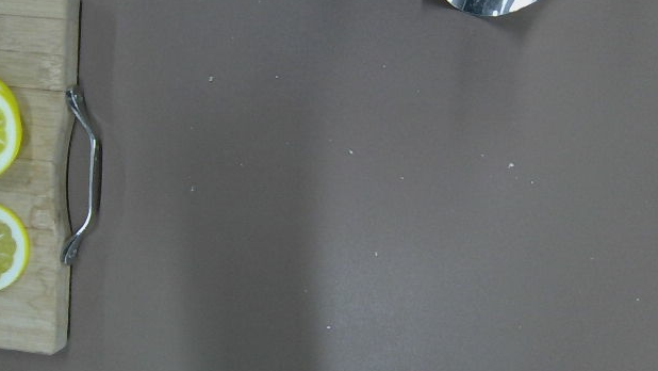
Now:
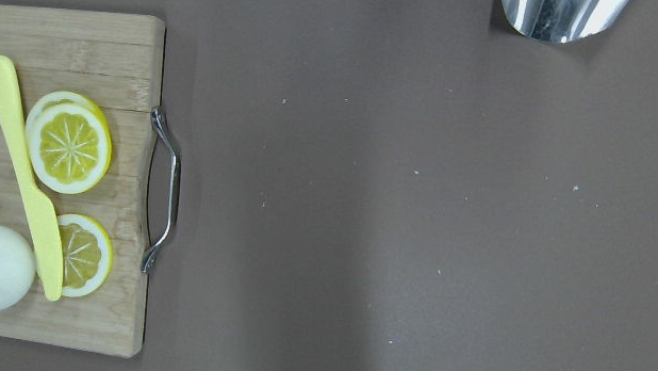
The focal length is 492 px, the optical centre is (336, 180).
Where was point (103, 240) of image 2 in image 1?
[18, 230]
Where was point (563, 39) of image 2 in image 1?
[495, 13]
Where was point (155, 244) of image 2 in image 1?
[76, 233]
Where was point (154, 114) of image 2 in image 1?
[70, 94]
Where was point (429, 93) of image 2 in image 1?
[362, 69]
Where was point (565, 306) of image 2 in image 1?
[502, 284]
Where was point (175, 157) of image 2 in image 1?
[94, 140]
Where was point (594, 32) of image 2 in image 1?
[526, 5]
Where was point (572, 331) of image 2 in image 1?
[509, 308]
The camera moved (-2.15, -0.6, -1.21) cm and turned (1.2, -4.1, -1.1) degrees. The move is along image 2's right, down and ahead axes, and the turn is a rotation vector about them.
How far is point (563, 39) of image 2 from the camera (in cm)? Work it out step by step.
Match in image 1: (495, 13)
Lens distortion: small
Without the rotation = (495, 13) rotated by (-1.2, 4.1, 1.1) degrees = (537, 24)
Shift in x = 537 − 563 = -26 px
Pixels from centre = 537 − 336 = 201 px
Depth = (focal length × move right − pixels from centre × move ahead) / shift = (492 × (-2.15) − 201 × (-1.21)) / (-26) = (-1057.8 − (-243.21)) / (-26) = -814.59 / (-26) = 31.3 cm
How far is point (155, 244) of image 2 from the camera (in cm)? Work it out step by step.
Match in image 1: (76, 233)
Lens distortion: small
Without the rotation = (76, 233) rotated by (-1.2, 4.1, 1.1) degrees = (118, 237)
Shift in x = 118 − 155 = -37 px
Pixels from centre = 118 − 336 = -218 px
Depth = (focal length × move right − pixels from centre × move ahead) / shift = (492 × (-2.15) − (-218) × (-1.21)) / (-37) = (-1057.8 − 263.78) / (-37) = -1321.58 / (-37) = 35.7 cm
